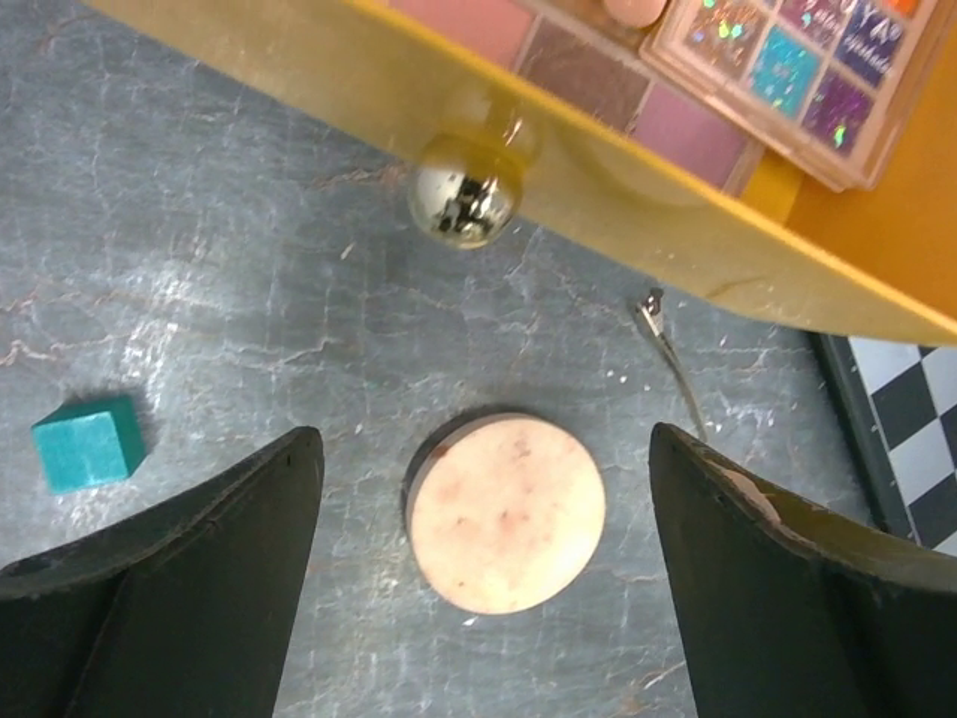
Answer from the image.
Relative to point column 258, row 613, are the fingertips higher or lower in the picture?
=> higher
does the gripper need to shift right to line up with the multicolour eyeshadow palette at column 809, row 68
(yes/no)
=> yes
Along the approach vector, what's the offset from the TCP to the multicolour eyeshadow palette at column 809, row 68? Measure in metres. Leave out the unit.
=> 0.074
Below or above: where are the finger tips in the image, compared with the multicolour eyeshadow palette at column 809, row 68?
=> below
